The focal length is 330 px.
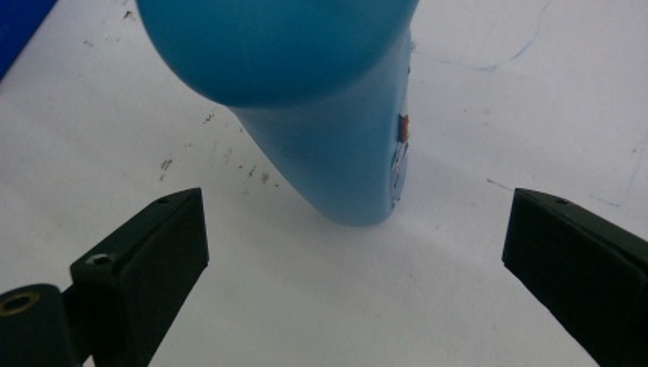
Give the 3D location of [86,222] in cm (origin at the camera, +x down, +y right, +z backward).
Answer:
(2.8, -16.8, -23.4)

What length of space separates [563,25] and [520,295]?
0.166 m

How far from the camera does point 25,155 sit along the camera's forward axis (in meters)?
0.259

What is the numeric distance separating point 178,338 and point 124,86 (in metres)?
0.191

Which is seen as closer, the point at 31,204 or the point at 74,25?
the point at 31,204

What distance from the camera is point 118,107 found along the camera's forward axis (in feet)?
0.831

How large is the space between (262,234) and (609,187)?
19.7cm

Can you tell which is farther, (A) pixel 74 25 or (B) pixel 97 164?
(A) pixel 74 25

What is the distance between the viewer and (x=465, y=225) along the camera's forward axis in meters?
0.187

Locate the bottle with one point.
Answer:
(336, 138)

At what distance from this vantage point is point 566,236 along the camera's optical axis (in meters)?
0.075

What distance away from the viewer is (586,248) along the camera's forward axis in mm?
70

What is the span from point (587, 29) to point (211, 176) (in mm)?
253

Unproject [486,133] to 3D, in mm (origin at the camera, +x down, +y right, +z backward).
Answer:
(-29, 97, -197)

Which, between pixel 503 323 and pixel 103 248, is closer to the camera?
pixel 103 248

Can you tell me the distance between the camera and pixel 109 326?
60mm

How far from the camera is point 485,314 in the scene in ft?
0.574

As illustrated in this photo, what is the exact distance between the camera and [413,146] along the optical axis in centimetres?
20.3
